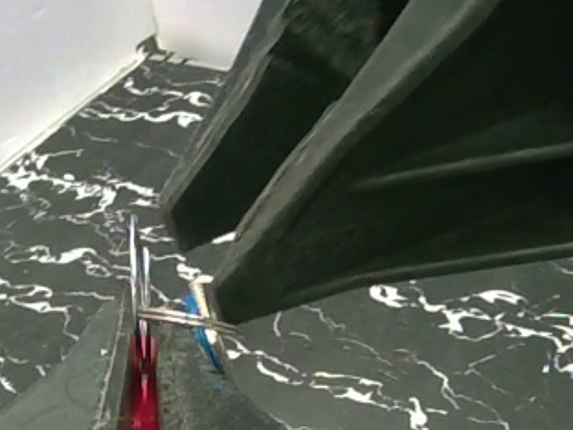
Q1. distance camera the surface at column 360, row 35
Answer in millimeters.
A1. 164 mm

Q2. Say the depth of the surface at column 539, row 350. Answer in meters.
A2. 0.491 m

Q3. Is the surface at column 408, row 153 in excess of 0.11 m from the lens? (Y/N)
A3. Y

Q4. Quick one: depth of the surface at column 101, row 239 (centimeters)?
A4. 63.3 cm

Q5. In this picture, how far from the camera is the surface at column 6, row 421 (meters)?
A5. 0.082 m

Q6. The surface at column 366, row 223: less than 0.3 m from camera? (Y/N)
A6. Y

